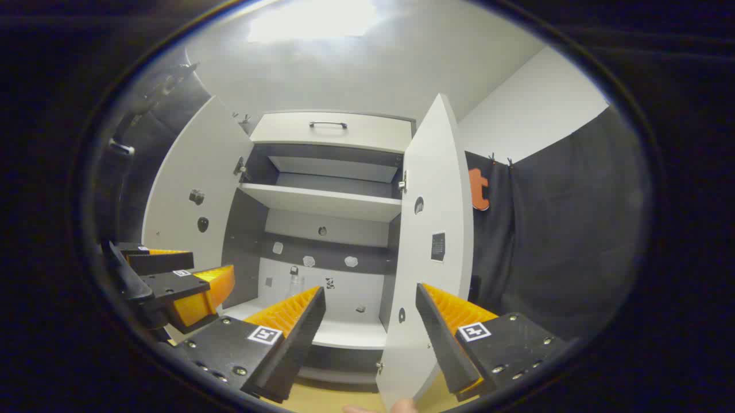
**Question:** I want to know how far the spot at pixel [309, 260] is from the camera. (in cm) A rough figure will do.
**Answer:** about 64 centimetres

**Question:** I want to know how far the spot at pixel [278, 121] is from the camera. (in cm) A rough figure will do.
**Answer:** about 44 centimetres

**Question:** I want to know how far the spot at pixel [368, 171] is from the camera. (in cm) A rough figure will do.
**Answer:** about 61 centimetres

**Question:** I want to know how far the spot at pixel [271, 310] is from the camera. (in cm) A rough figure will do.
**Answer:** about 9 centimetres

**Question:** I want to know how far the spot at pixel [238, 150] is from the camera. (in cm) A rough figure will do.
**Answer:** about 34 centimetres

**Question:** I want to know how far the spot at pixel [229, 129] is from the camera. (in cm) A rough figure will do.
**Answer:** about 27 centimetres

